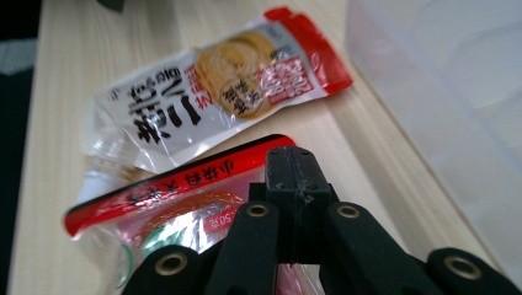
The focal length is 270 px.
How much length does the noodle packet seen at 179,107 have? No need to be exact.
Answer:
159 millimeters
